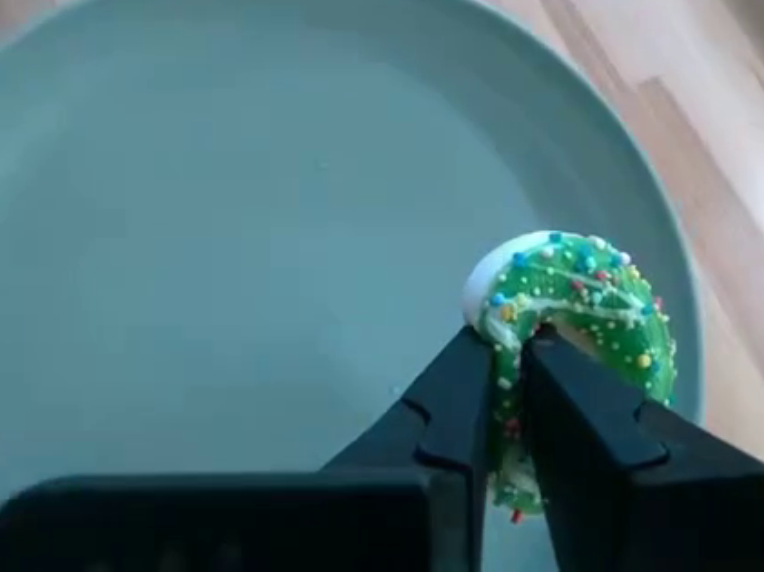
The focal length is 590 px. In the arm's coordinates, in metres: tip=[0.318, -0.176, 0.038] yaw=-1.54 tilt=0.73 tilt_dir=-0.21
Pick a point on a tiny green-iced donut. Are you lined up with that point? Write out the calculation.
Tiny green-iced donut: pixel (585, 322)
Going straight down, the gripper lands at: (453, 381)
Offset right in the image ≈ 0.010 m
Offset up in the image ≈ 0.004 m
Image right, in the arm's axes = (cos(yaw), sin(yaw)) = (cos(-1.54), sin(-1.54)) = (0.031, -1.000)
Image up, in the arm's axes = (-sin(yaw), cos(yaw)) = (1.000, 0.031)
Move = offset right × image right + offset up × image up = 0.010 × (0.031, -1.000) + 0.004 × (1.000, 0.031) = (0.004, -0.010) m
Goal = tip + move = (0.318, -0.176) + (0.004, -0.010) = (0.322, -0.186) m
Distance to move = √(0.004² + (-0.010)²) = 0.011 m
Lined up (within 0.02 m)? 0.011 < 0.02, so yes
